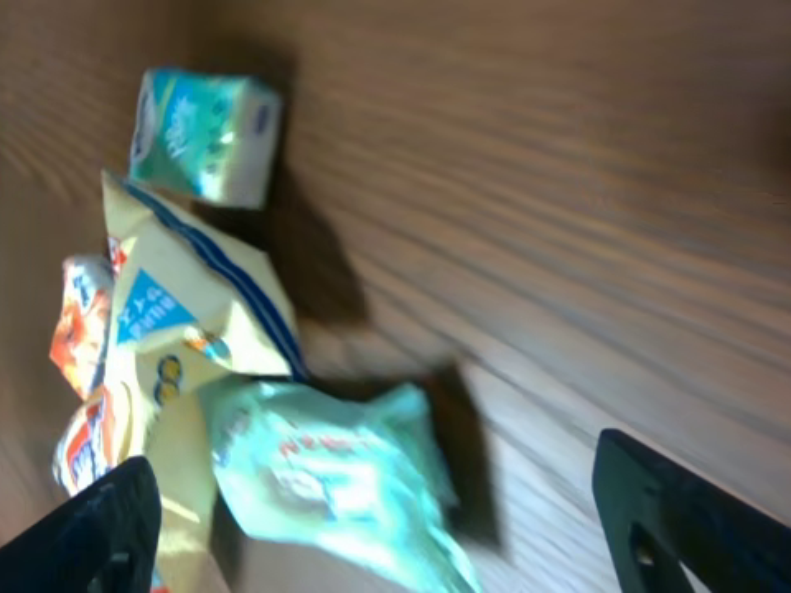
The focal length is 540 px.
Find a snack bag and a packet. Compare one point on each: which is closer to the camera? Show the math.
Snack bag: pixel (208, 116), depth ≈ 21.6 cm
Packet: pixel (328, 466), depth ≈ 18.9 cm
Compare the depths: 18.9 < 21.6
Closer: packet
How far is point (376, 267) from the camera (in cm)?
21.1
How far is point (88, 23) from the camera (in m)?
0.320
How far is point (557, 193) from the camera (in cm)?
16.7
